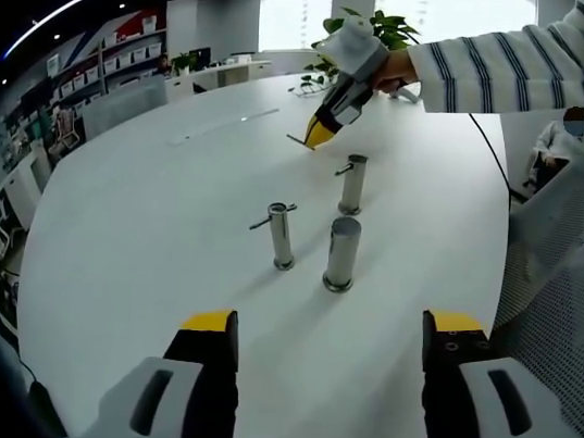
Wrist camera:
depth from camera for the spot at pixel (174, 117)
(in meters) 0.609
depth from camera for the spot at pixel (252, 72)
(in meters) 2.674
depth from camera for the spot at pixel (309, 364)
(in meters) 0.137
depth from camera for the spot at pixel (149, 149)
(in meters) 0.431
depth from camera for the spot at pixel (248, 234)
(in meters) 0.234
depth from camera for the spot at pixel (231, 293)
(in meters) 0.183
